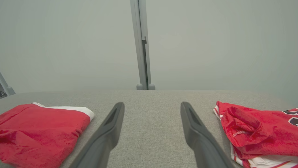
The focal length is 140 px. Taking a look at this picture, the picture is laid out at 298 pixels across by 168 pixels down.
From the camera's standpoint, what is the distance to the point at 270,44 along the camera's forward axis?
2.163 feet

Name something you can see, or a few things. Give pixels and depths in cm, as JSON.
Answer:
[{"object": "folded garment", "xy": [31, 133], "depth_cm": 24.5}, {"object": "crumpled red jersey", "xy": [266, 133], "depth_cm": 20.6}]

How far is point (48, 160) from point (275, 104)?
1.837 ft

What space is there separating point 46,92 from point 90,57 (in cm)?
32.5

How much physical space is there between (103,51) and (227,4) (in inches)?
25.47

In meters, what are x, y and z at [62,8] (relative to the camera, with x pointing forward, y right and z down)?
(0.724, -0.441, -0.385)

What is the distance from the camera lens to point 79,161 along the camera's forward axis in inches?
2.29

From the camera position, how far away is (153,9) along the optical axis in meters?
0.671

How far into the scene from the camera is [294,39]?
0.632m

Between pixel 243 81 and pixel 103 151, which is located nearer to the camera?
pixel 103 151

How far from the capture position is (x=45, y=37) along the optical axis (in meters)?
0.804

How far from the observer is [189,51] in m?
0.730

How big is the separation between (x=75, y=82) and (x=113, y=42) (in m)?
0.389

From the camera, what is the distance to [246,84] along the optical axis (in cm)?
76.2

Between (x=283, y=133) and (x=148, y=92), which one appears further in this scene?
(x=148, y=92)

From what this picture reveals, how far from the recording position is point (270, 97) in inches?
16.79

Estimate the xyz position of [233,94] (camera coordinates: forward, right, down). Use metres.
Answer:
(0.454, 0.277, 0.032)

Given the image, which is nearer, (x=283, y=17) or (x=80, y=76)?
(x=283, y=17)
